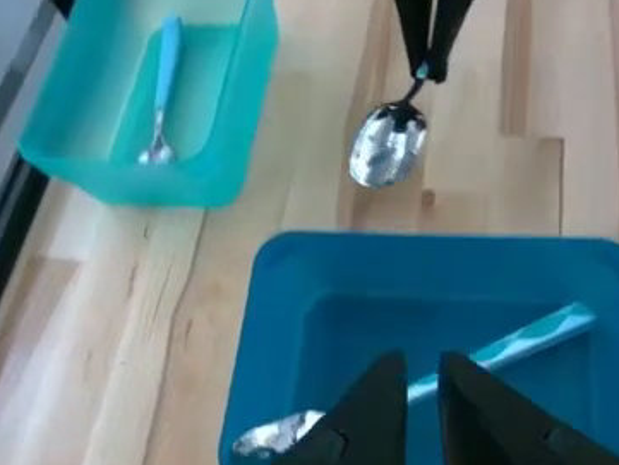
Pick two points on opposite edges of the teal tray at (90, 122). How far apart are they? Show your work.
True size ≈ 13.6 cm
Edge pixels: (57, 51), (262, 101)
Size in the image = √((262 - 57)² + (101 - 51)²) = 211 px
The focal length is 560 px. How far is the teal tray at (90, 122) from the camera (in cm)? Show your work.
Distance from the camera = focal length · true size / size in the image = 560 · 13.6 / 211 = 36.1 cm
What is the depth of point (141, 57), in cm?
43.0
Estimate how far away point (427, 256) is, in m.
0.290
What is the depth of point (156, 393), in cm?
33.0
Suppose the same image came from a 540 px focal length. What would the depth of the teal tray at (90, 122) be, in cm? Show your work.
Distance from the camera = focal length · true size / size in the image = 540 · 13.6 / 211 = 34.8 cm
